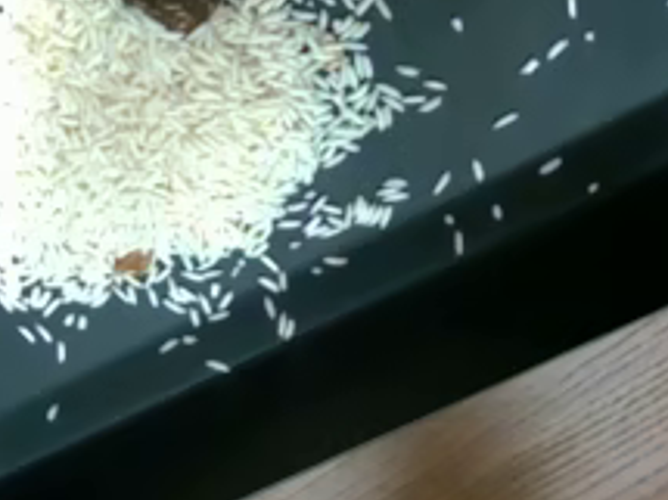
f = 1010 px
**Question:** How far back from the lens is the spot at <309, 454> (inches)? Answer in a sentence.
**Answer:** It's roughly 10.1 inches from the lens.

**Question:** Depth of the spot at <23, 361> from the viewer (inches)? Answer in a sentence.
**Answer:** It's roughly 10.8 inches from the lens.

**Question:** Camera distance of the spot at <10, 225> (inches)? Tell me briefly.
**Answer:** Close to 9.9 inches.

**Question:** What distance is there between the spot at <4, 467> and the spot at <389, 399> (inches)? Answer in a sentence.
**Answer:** I get 4.6 inches.

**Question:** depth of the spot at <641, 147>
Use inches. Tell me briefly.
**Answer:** 10.6 inches, roughly.

